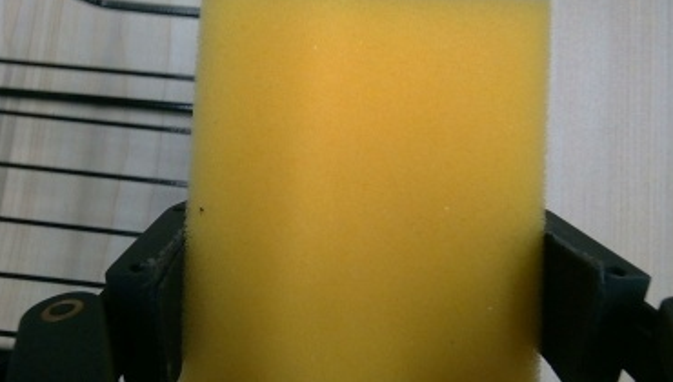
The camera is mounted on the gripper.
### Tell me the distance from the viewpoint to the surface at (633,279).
Approximately 68 mm

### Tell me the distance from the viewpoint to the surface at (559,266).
Approximately 77 mm

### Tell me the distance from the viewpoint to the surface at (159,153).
Approximately 159 mm

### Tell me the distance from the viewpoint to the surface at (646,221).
Approximately 169 mm

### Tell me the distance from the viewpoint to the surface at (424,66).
Approximately 74 mm

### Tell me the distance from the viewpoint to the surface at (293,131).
Approximately 72 mm

